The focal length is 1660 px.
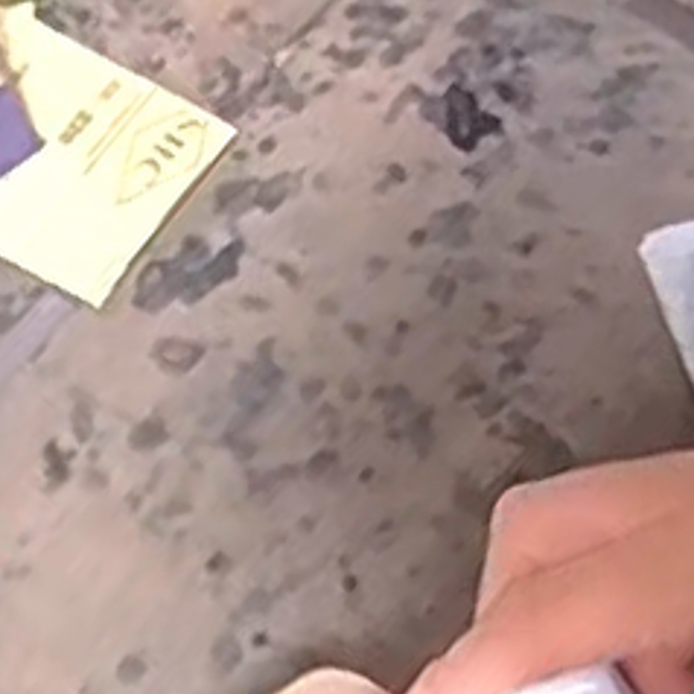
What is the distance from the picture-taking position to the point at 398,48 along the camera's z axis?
71.0cm

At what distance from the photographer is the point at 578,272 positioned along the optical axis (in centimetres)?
67.3

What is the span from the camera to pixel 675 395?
65.7 cm

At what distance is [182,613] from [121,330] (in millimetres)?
119

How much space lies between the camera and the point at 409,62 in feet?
2.33

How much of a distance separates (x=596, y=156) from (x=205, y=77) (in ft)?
0.57

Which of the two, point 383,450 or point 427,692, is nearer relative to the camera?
point 427,692

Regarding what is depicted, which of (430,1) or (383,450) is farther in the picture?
(430,1)

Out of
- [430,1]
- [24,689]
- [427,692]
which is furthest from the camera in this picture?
[430,1]

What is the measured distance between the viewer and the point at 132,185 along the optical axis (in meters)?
0.69

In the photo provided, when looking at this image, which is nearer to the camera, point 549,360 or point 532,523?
point 532,523

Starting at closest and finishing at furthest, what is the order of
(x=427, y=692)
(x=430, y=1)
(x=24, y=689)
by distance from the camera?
(x=427, y=692) → (x=24, y=689) → (x=430, y=1)

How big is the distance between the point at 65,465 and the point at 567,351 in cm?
20.4

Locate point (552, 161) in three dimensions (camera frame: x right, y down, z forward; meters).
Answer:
(0.086, -0.077, 0.687)

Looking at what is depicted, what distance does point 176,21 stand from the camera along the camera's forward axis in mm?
729

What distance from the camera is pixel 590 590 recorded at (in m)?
0.33

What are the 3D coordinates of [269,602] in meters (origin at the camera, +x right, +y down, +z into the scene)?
(-0.029, 0.097, 0.641)

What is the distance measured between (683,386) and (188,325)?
0.662 feet

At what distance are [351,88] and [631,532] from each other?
1.327 feet

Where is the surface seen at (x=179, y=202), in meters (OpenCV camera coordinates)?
(-0.070, -0.061, 0.697)

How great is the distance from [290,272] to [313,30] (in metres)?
0.12

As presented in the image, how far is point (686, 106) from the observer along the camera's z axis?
690 millimetres

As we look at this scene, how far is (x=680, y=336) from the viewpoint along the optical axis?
0.66m
